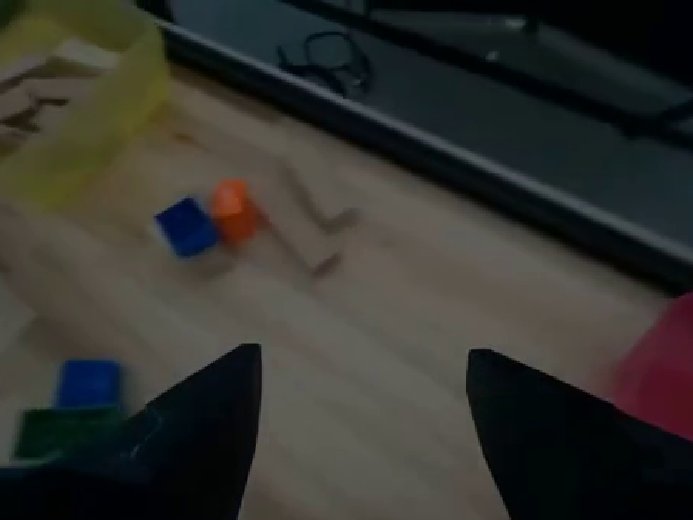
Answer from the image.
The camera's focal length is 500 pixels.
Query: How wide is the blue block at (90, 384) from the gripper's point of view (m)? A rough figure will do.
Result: Approximately 0.04 m.
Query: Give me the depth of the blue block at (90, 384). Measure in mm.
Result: Approximately 325 mm.
